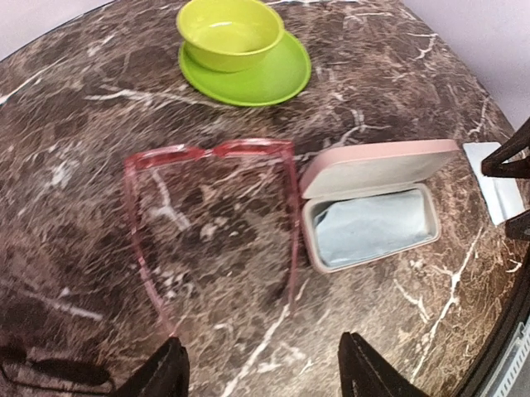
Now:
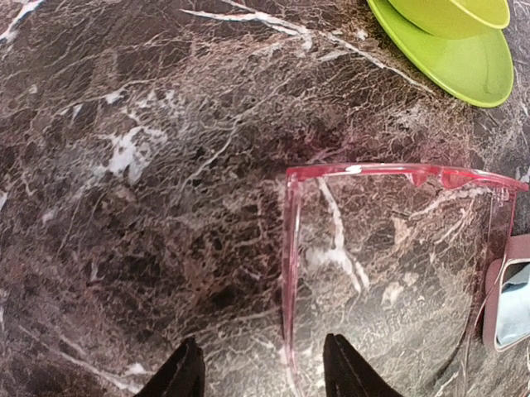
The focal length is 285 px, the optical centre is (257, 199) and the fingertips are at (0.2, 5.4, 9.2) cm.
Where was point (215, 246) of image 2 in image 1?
[101, 213]
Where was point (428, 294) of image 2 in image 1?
[239, 230]
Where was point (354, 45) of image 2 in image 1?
[177, 94]
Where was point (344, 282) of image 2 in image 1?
[171, 225]
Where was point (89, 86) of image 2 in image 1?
[40, 144]
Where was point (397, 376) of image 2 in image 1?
[232, 292]
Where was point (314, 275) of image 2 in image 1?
[153, 223]
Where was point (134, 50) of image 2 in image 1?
[61, 123]
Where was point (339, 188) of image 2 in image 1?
[165, 174]
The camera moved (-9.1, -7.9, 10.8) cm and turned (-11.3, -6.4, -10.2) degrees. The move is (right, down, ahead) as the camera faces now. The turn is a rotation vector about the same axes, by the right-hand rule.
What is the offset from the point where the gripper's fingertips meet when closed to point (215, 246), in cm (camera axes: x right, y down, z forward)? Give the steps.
In image 1: (101, 213)
Lens distortion: noticeable, but triangulation still works here
Corrected for the turn = (101, 213) rotated by (11.3, 6.4, 10.2) degrees = (143, 133)
Disparity in y = 133 - 246 = -113 px
Pixels from centre = 133 - 199 = -66 px
Depth = (focal length × move down - pixels from centre × move ahead) / disparity = (285 × (-7.9) - (-66) × 10.8) / (-113) = (-2251.5 - (-712.8)) / (-113) = -1538.7 / (-113) = 13.6 cm
Right of the camera = (x - centre x) × depth / focal length = (215 - 257) × 13.6 / 285 = -2.0 cm
Down from the camera = (y - centre y) × depth / focal length = (246 - 199) × 13.6 / 285 = 2.2 cm
Offset = (right, down, depth) - fingertips = (-2.0, 2.2, 13.6) - (0.2, 5.4, 9.2) = (-2.2, -3.2, 4.4) cm
Would the fingertips close on that exact spot? no
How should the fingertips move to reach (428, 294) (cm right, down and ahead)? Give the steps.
In image 1: (239, 230)
Lens distortion: too large to triangulate
Depth by eye ≈ 14.3 cm
Right of the camera ≈ 10.2 cm
Down from the camera ≈ 5.7 cm
Offset = (right, down, depth) - fingertips = (10.2, 5.7, 14.3) - (0.2, 5.4, 9.2) = (10.0, 0.3, 5.1) cm
Would the fingertips close on that exact spot? no
